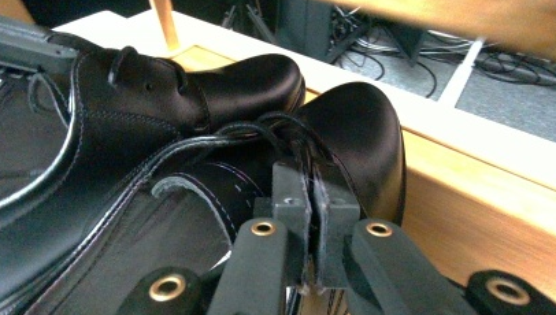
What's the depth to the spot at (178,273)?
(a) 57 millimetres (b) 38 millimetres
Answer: (a)
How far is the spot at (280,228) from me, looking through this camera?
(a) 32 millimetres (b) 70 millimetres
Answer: (b)
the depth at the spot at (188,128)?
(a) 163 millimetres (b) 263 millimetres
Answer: (a)
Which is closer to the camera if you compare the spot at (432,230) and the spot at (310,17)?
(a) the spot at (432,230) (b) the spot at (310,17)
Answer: (a)
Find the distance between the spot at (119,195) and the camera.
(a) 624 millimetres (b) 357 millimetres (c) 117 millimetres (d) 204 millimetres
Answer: (c)
